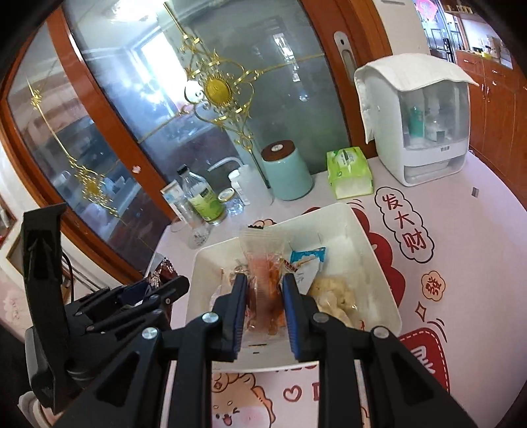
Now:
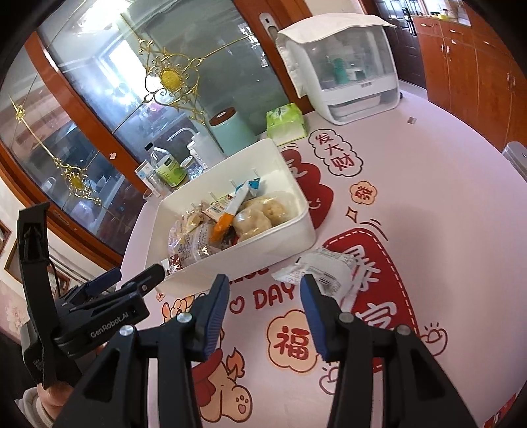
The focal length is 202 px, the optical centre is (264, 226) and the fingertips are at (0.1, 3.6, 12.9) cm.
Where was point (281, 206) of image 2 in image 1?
[354, 296]
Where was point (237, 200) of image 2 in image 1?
[306, 282]
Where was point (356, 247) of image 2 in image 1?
[420, 348]
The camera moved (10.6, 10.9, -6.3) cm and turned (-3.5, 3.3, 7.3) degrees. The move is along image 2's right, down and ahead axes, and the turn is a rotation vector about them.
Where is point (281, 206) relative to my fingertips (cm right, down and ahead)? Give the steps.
Match in image 1: (354, 296)
Lens distortion: too large to triangulate
Depth by eye ≈ 35.6 cm
Right of the camera = (x - centre x) × depth / focal length = (281 - 264) × 35.6 / 202 = 3.0 cm
Down from the camera = (y - centre y) × depth / focal length = (206 - 226) × 35.6 / 202 = -3.5 cm
Offset = (right, down, depth) - fingertips = (3.0, -3.5, 35.6) - (0.1, 3.6, 12.9) = (2.9, -7.1, 22.7) cm
Between the fingers? no
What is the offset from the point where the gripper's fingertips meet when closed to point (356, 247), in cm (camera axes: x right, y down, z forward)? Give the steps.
Match in image 1: (420, 348)
Lens distortion: too large to triangulate
Depth by eye ≈ 27.7 cm
Right of the camera ≈ 13.7 cm
Down from the camera ≈ 3.1 cm
Offset = (right, down, depth) - fingertips = (13.7, 3.1, 27.7) - (0.1, 3.6, 12.9) = (13.6, -0.5, 14.8) cm
Between the fingers? no
